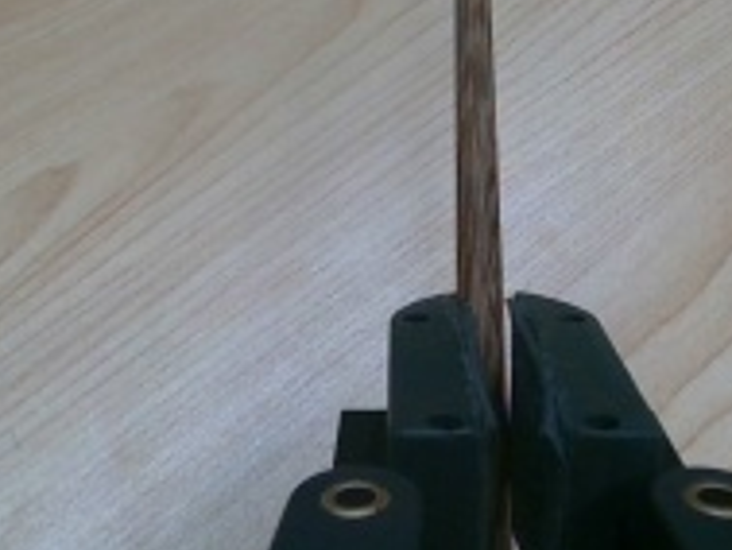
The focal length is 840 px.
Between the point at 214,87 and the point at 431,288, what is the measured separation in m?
0.073

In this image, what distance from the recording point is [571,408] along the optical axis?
0.080m

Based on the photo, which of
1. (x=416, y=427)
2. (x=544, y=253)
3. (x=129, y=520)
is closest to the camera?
(x=416, y=427)

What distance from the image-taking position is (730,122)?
0.638 ft

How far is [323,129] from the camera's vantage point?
0.638 feet

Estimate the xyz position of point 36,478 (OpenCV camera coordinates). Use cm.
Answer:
(-6.0, 3.7, 15.5)

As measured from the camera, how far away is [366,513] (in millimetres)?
70

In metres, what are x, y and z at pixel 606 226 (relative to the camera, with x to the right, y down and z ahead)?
(0.052, -0.010, 0.181)

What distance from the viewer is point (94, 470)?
15.5 centimetres

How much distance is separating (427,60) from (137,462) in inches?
4.51

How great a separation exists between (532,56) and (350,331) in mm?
86

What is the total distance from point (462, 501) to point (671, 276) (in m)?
0.113

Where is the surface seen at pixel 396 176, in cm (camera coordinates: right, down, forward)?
(0.7, -2.2, 18.8)

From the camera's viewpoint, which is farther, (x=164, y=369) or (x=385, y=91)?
(x=385, y=91)

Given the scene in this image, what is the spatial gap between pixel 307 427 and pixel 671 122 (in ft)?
0.363

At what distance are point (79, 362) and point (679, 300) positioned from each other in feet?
0.399

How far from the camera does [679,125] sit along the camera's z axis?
194 mm

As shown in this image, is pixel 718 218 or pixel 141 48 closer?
pixel 718 218

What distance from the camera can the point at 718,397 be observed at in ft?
0.527

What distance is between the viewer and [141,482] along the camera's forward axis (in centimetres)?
15.4

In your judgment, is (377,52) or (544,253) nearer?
(544,253)

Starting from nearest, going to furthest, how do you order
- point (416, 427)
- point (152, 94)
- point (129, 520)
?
1. point (416, 427)
2. point (129, 520)
3. point (152, 94)

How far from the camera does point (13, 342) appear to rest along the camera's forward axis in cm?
16.8
